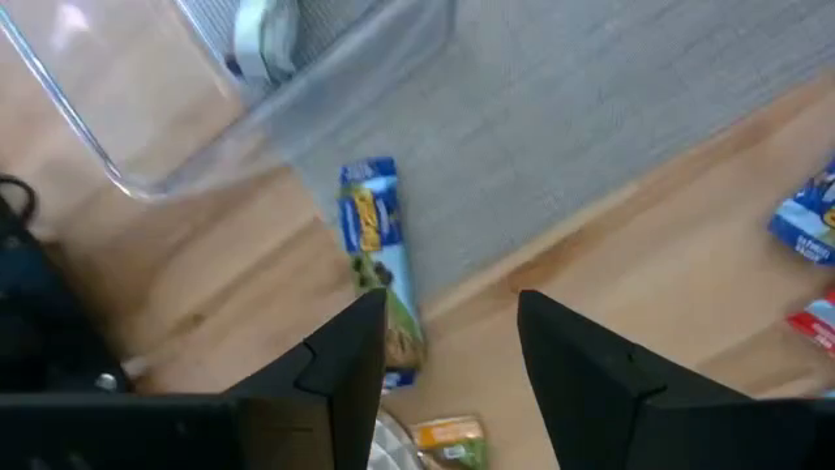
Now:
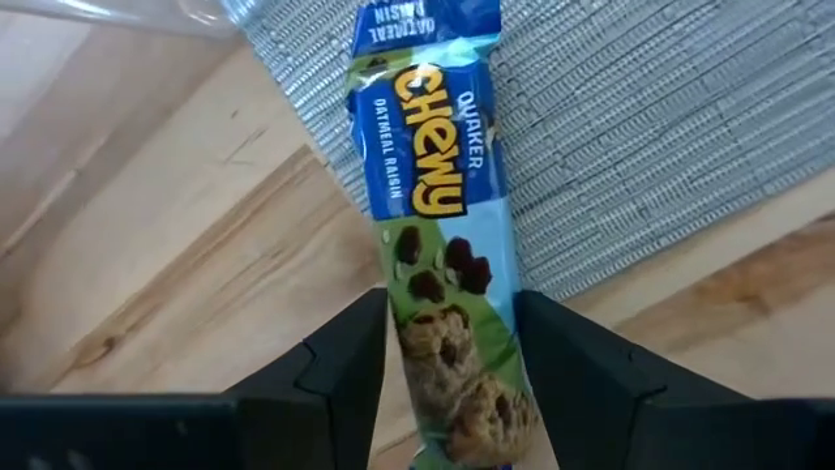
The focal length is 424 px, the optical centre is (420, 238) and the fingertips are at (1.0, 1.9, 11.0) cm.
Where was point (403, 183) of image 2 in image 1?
[357, 237]
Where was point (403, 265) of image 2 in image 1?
[357, 273]
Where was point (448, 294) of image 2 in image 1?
[374, 286]
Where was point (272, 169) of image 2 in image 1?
[298, 227]
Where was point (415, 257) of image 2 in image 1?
[361, 269]
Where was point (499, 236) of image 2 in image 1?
[401, 261]
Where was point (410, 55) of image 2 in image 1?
[361, 184]
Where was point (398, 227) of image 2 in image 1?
[354, 256]
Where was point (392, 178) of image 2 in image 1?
[352, 235]
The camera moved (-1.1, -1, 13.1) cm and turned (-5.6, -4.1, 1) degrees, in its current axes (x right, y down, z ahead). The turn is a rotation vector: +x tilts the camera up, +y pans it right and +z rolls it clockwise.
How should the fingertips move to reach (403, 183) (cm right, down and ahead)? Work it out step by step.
Match in image 1: (357, 237)
Lens distortion: small, but the parallax is too slight for a reliable depth
Depth ≈ 9.6 cm
Right of the camera = (x - centre x) * depth / focal length = (403 - 420) * 9.6 / 424 = -0.4 cm
Down from the camera = (y - centre y) * depth / focal length = (183 - 238) * 9.6 / 424 = -1.2 cm
From the fingertips = (right, down, depth) - fingertips = (-0.4, -1.2, 9.6) - (1.0, 1.9, 11.0) = (-1.4, -3.1, -1.4) cm
Between the fingers? no
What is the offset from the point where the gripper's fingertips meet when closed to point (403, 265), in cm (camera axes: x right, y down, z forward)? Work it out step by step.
Match in image 1: (357, 273)
Lens distortion: small
Corrected for the turn = (357, 273) rotated by (5.6, 4.1, -1) degrees = (388, 232)
Disparity in y = 232 - 265 = -33 px
Pixels from centre = 232 - 238 = -6 px
Depth = (focal length * move down - pixels from centre * move ahead) / disparity = (424 * (-1) - (-6) * 13.1) / (-33) = (-424 - (-78.6)) / (-33) = -345.4 / (-33) = 10.5 cm
Right of the camera = (x - centre x) * depth / focal length = (403 - 420) * 10.5 / 424 = -0.4 cm
Down from the camera = (y - centre y) * depth / focal length = (265 - 238) * 10.5 / 424 = 0.7 cm
From the fingertips = (right, down, depth) - fingertips = (-0.4, 0.7, 10.5) - (1.0, 1.9, 11.0) = (-1.4, -1.2, -0.5) cm
Between the fingers? maybe
